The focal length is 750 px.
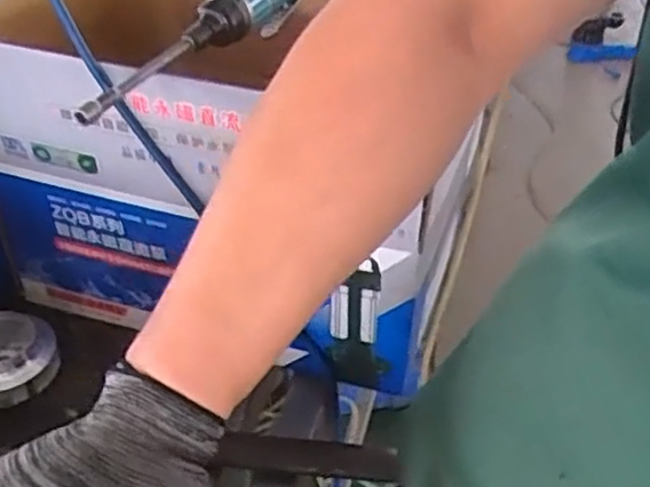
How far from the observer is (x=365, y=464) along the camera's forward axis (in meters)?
0.615

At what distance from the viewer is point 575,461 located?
0.255 m

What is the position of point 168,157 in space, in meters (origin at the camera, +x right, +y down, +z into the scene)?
(-0.127, -0.070, 0.610)

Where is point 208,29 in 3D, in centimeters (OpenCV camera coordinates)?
(-9.3, -17.2, 60.5)

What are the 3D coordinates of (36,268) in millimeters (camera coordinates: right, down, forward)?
(-286, 24, 747)

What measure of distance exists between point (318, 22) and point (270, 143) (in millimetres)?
67

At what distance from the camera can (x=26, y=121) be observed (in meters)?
0.634

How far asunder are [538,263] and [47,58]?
0.426 m

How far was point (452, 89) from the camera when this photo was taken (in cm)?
34.7

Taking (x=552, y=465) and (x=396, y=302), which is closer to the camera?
(x=552, y=465)

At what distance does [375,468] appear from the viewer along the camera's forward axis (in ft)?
2.017

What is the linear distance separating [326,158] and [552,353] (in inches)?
5.14

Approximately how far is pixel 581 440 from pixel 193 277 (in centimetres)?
19.5

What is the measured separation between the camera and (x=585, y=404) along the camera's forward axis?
0.852 ft

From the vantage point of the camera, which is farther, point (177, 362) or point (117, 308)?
point (117, 308)

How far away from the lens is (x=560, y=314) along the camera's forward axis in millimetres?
289

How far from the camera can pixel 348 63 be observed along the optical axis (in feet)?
1.120

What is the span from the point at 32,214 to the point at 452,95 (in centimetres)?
48.8

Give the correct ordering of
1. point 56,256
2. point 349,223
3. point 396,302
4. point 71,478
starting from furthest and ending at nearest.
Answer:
point 56,256
point 396,302
point 349,223
point 71,478

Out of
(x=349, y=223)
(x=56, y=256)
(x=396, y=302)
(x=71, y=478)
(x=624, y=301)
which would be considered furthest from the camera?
(x=56, y=256)

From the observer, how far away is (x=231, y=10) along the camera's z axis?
611 millimetres

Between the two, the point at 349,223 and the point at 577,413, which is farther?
the point at 349,223
